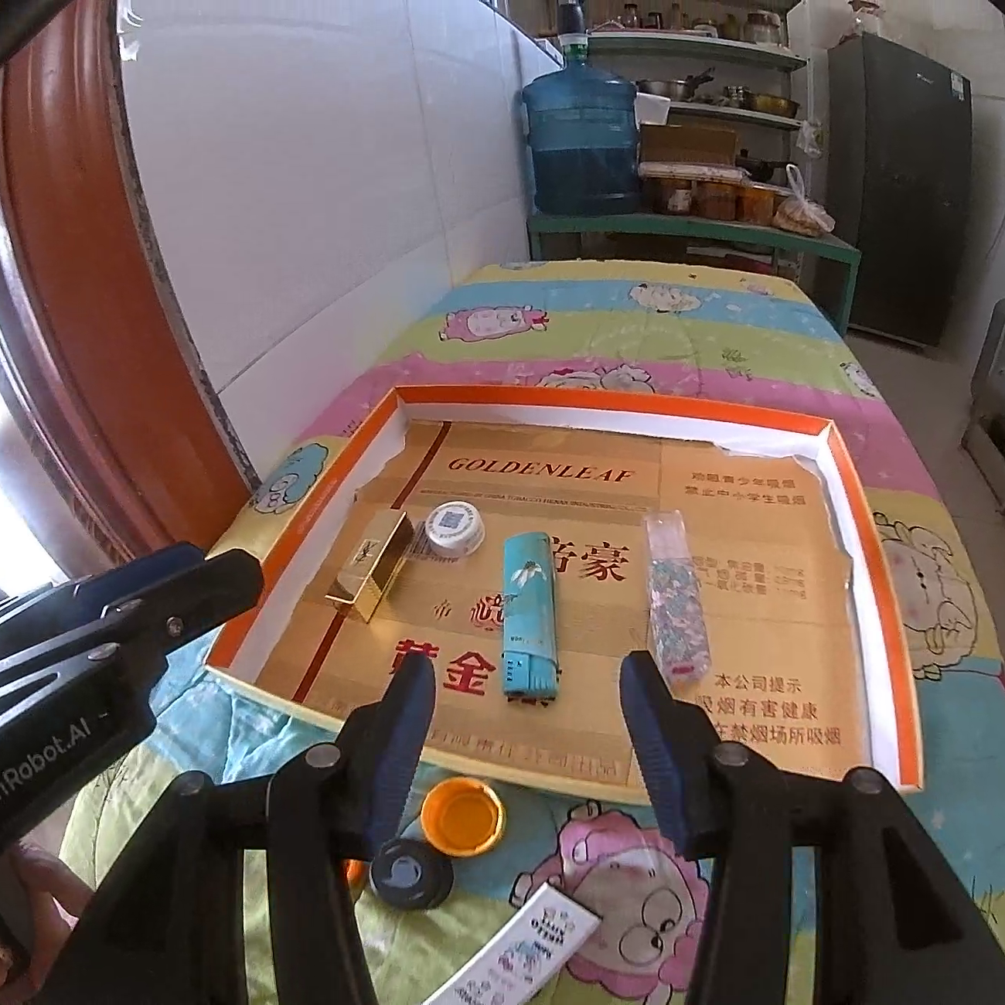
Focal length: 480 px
Query: For a 2 cm opening, is the white jar narrow enough?
Result: no
Query: Ignore everything else; how wide is the teal lighter? Answer in a sentence.
Result: It measures about 2.3 cm.
Query: Which is further off, the printed sticker strip or the white jar? Answer in a sentence.
Result: That's the white jar.
Query: Which is the more distant of the glitter tube and the dark round cap near (411, 876)? Answer in a sentence.
Result: It's the glitter tube.
